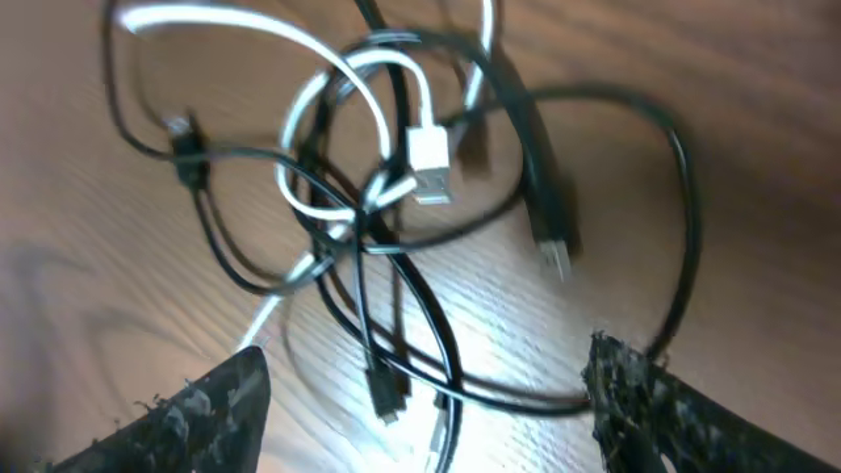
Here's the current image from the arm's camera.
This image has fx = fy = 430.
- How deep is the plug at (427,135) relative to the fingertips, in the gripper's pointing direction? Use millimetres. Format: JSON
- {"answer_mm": 82}
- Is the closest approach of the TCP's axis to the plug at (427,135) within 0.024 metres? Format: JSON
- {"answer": false}
